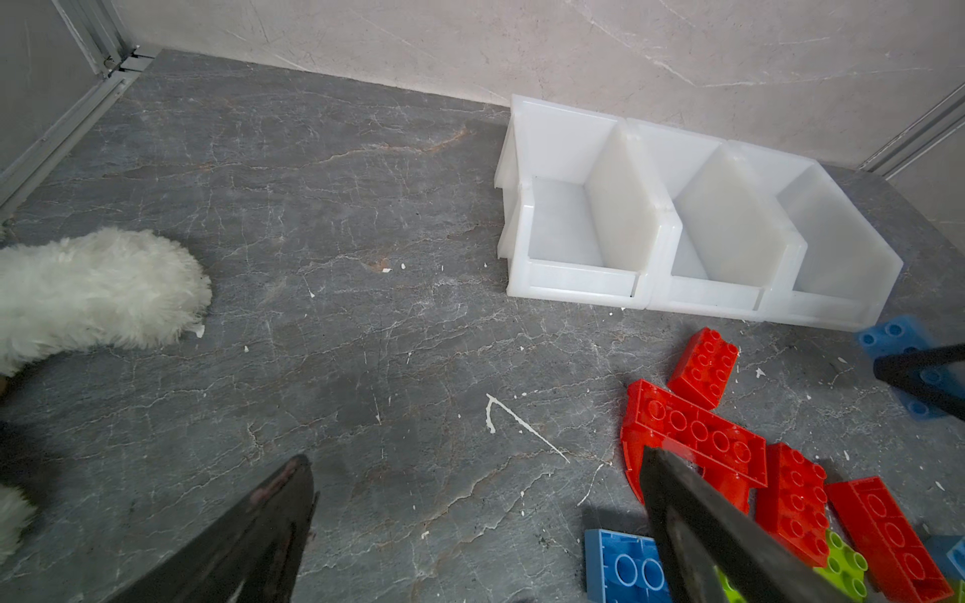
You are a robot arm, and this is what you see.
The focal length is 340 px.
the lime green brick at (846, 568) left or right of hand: right
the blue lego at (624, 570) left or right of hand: right
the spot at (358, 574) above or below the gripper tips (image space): below
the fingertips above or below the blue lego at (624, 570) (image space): above
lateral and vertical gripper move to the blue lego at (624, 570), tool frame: right by 3 inches, then down by 5 inches
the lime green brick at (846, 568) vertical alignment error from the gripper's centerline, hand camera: down by 7 inches
